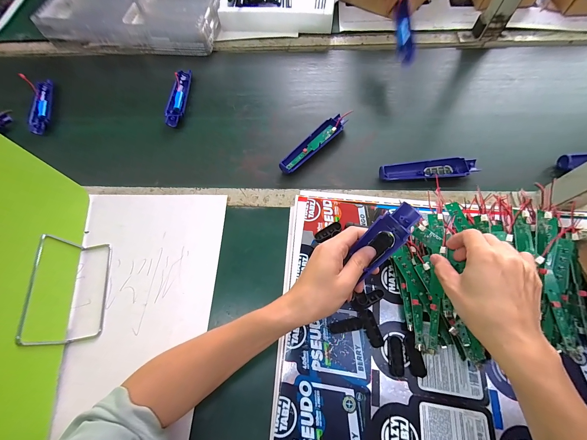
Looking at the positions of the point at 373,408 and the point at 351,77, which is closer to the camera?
the point at 373,408

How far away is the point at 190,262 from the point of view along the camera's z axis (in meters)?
0.409

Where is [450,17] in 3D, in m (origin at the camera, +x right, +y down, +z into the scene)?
(0.408, -0.528, 0.652)

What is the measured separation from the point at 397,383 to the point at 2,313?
0.464 meters

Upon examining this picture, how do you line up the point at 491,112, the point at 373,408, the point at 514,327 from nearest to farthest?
the point at 514,327 < the point at 373,408 < the point at 491,112

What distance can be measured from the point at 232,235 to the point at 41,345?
29.1cm

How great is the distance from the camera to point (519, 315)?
234mm

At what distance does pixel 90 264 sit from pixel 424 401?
0.538m

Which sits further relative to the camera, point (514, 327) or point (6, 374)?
point (6, 374)

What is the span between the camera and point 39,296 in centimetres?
36.5

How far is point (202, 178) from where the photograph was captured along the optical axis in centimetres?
48.8

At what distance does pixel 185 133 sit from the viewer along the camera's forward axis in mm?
531

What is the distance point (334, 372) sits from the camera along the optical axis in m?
0.332

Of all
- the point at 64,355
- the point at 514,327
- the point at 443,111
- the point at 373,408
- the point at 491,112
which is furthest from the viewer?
the point at 443,111

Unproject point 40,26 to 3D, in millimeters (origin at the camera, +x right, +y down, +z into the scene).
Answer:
(-611, -466, 603)

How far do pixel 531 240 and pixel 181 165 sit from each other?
578mm

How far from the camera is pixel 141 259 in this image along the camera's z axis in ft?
1.361

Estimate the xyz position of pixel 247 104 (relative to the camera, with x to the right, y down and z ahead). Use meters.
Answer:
(-0.104, -0.260, 0.563)

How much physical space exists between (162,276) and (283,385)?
24.6cm

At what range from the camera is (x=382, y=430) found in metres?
0.303

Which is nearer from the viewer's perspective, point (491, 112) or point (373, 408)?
point (373, 408)

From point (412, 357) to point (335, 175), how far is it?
312 mm

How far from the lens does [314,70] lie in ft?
1.973
